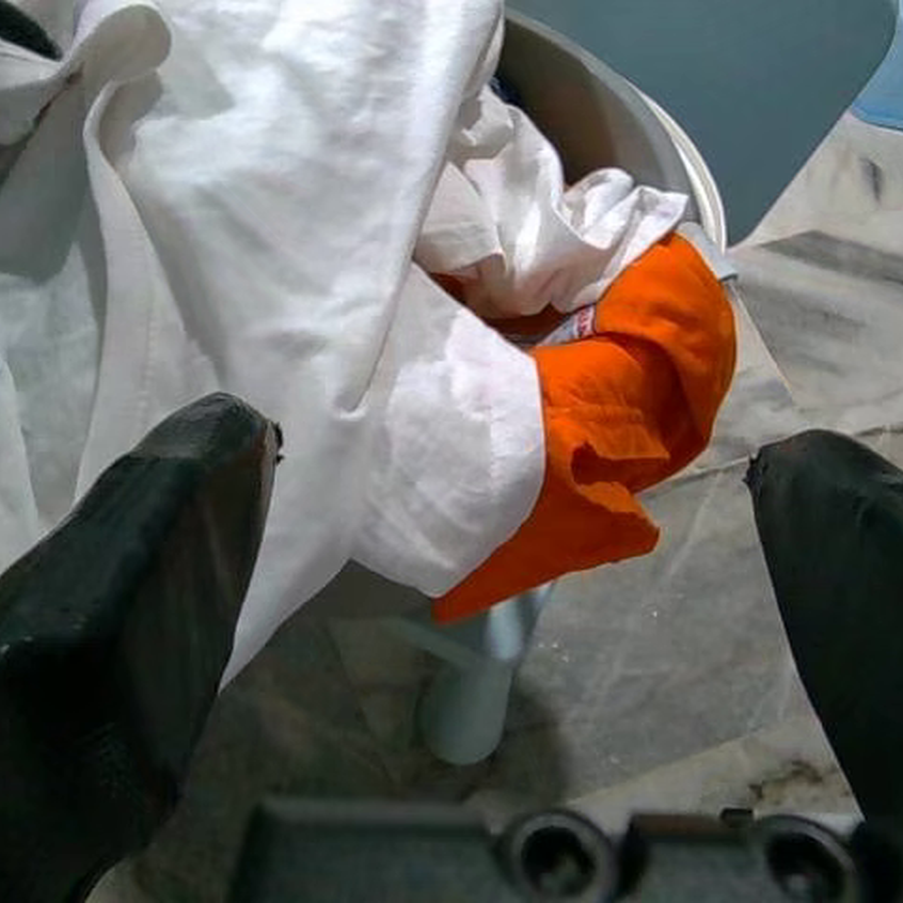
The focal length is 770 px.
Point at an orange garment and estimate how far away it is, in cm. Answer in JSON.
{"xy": [640, 405], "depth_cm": 29.6}
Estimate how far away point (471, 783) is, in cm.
75.4
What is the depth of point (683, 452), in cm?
33.5
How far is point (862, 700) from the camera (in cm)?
7.7
